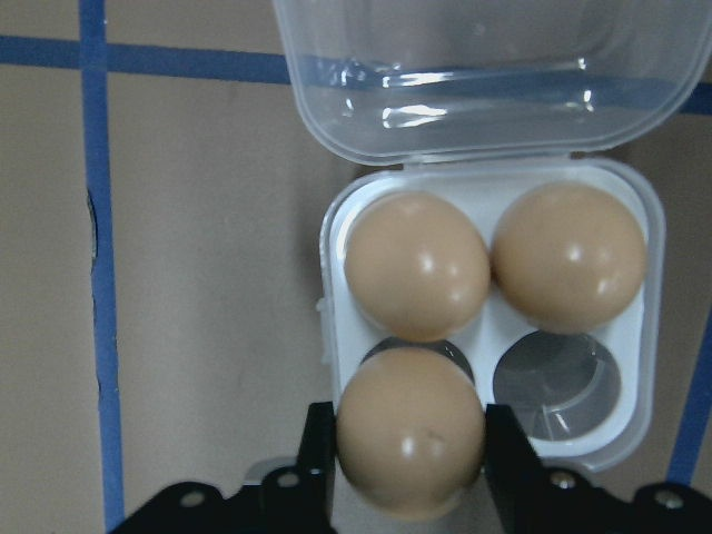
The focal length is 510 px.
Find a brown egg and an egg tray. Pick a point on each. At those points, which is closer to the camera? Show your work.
Brown egg: pixel (411, 433), depth ≈ 12.7 cm
Egg tray: pixel (623, 335), depth ≈ 16.1 cm
Depths: 12.7 < 16.1
Closer: brown egg
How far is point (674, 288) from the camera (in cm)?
18.7
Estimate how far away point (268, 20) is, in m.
0.179
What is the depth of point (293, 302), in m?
0.203
